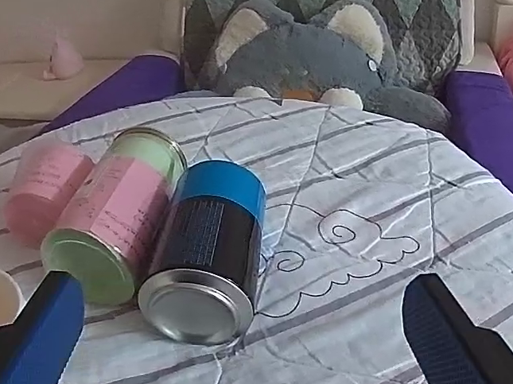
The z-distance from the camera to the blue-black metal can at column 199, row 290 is 246 mm.
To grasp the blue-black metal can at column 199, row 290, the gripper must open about 59 mm.
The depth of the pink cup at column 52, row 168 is 362 mm.
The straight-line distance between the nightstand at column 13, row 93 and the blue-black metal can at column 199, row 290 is 1375 mm.
